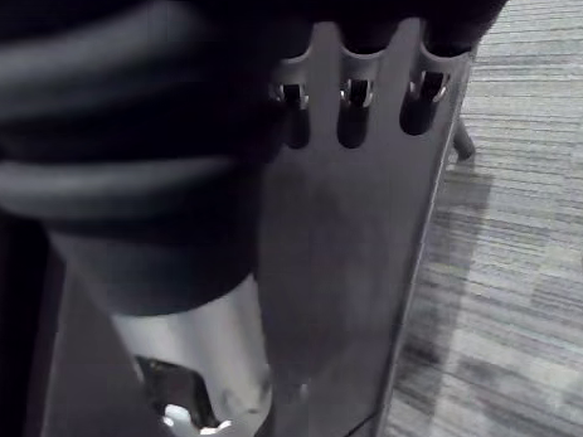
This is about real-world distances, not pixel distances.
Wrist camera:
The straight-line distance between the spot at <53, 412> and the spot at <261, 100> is 10.8 centimeters.
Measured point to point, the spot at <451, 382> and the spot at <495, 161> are 37.6 centimeters apart.
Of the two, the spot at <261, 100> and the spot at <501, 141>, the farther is the spot at <501, 141>.
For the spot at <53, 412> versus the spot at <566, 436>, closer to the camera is the spot at <53, 412>.
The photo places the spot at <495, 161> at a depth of 62.8 centimeters.
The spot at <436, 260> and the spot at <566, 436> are 31.2 centimeters apart.
